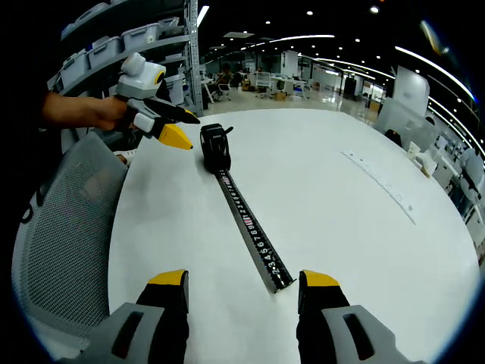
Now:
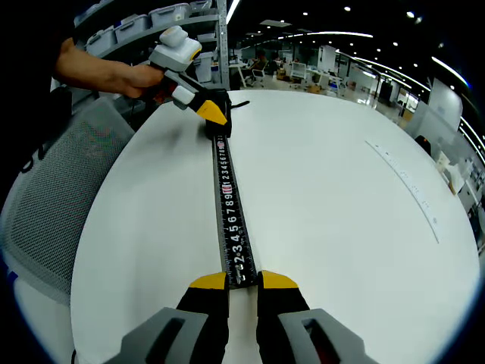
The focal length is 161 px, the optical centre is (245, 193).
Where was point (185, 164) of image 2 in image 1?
[196, 198]
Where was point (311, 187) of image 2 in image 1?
[305, 203]
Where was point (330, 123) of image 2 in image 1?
[307, 138]
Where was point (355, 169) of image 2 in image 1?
[335, 180]
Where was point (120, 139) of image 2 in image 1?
[114, 175]
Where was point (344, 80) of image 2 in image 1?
[308, 83]
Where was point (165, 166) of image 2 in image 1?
[177, 202]
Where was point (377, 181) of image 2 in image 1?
[354, 186]
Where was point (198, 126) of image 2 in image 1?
[194, 156]
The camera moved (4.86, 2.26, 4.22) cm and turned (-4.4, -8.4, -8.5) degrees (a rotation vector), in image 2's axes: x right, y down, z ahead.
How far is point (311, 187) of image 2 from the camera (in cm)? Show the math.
Match in image 1: (305, 203)
Lens distortion: small
Without the rotation = (305, 203) rotated by (4.4, 8.4, 8.5) degrees = (332, 202)
Disparity in x = 332 - 311 = 21 px
Pixels from centre = 332 - 245 = 87 px
Depth = (focal length * move right - pixels from centre * move ahead) / disparity = (161 * 4.86 - 87 * 4.22) / 21 = (782.46 - 367.14) / 21 = 415.32 / 21 = 19.8 cm
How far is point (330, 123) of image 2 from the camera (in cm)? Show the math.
Match in image 1: (307, 138)
Lens distortion: too large to triangulate
Depth ≈ 34.9 cm
